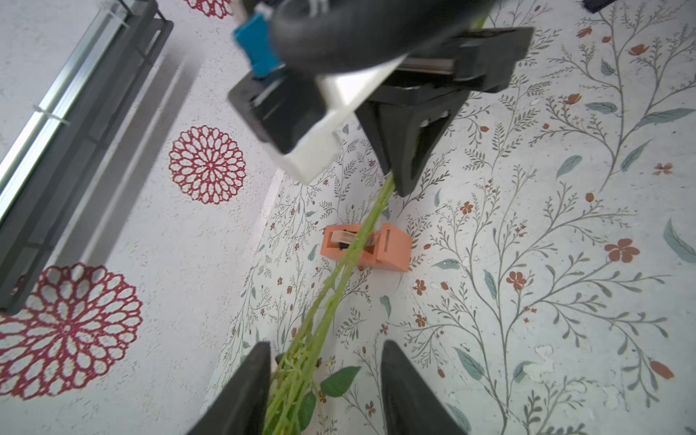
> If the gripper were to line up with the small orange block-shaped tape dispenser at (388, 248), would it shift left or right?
right
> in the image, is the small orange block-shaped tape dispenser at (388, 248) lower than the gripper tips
no
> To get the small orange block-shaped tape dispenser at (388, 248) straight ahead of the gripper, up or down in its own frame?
down
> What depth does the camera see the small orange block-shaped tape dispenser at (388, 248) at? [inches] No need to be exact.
11
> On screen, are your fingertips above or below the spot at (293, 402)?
above
